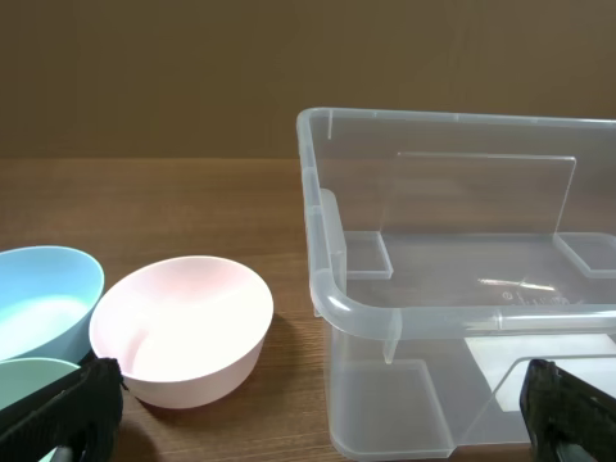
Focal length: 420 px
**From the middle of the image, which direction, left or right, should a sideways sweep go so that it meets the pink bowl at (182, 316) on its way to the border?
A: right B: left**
B

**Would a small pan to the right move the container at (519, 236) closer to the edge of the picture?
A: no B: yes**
A

